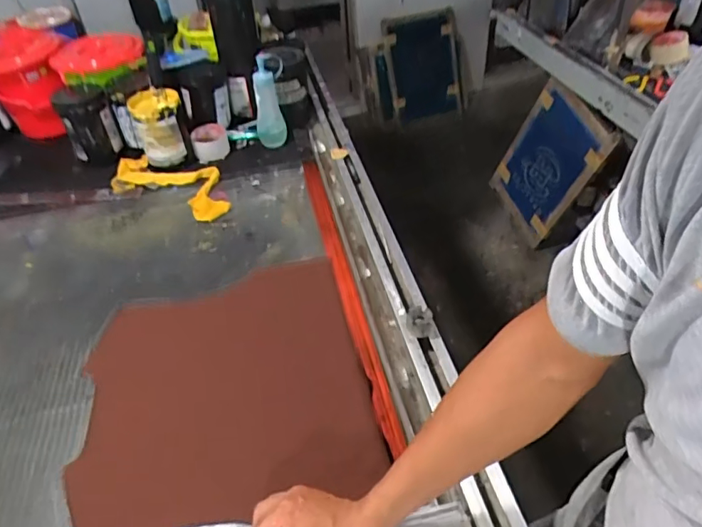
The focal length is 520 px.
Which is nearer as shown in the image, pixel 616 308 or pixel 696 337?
pixel 696 337

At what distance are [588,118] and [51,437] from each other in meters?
1.665

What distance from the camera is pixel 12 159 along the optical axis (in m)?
1.167

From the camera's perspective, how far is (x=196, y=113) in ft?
3.741

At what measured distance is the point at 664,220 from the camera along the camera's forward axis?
29.0 centimetres

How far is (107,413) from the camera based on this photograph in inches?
28.73

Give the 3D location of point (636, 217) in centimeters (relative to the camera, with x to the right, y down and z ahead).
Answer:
(17.0, -2.7, 31.1)

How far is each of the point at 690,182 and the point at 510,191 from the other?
1801 millimetres

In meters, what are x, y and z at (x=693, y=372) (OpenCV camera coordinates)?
(0.171, 0.054, 0.261)

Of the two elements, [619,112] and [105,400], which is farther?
[619,112]

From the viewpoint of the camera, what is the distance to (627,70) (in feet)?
4.427

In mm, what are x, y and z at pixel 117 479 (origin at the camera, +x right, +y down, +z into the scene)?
(-295, 274, 662)

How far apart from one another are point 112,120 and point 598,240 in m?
1.020

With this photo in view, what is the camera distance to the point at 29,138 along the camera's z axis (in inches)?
47.21

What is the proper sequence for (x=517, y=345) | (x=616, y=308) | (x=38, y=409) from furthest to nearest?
(x=38, y=409) → (x=517, y=345) → (x=616, y=308)

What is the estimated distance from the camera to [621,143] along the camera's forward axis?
5.099 feet

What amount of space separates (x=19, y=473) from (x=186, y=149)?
0.653 metres

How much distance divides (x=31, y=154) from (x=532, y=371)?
49.17 inches

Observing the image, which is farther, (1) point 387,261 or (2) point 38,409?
(1) point 387,261

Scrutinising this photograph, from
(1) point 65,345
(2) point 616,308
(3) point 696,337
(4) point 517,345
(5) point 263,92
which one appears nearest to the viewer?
(3) point 696,337

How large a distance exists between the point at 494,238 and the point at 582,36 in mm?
781

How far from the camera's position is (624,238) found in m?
0.321

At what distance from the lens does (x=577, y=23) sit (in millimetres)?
1361
